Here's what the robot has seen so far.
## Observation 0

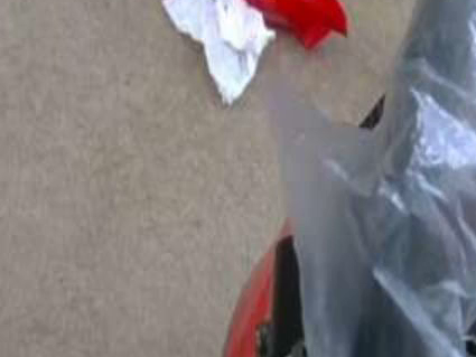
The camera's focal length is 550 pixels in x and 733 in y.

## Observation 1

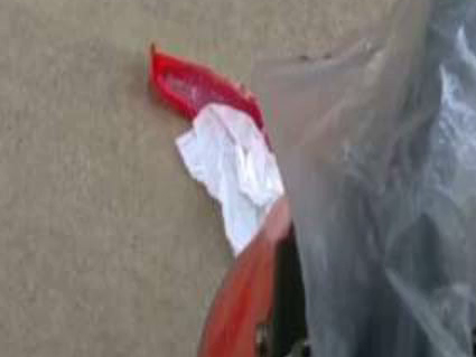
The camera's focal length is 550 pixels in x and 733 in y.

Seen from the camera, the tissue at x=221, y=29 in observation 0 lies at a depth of 569 millimetres.
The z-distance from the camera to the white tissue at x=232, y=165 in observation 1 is 507 millimetres.
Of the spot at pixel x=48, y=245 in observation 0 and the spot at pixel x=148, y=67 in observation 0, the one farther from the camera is the spot at pixel x=148, y=67 in observation 0.
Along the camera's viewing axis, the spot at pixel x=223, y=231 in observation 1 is 489 millimetres out.
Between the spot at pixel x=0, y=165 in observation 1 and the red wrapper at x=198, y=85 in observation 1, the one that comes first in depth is the spot at pixel x=0, y=165 in observation 1.
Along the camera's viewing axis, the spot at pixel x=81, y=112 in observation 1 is 475 millimetres out.
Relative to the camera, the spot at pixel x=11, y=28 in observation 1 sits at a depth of 477 millimetres.
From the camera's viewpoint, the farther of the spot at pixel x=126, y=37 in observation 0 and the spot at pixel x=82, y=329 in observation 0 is the spot at pixel x=126, y=37 in observation 0.
